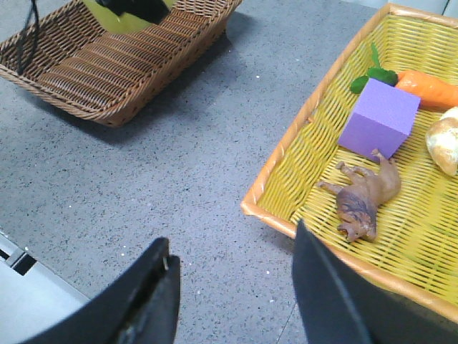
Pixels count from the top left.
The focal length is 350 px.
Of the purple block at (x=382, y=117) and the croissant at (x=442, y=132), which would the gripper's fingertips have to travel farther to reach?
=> croissant
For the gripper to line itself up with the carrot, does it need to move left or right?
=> right
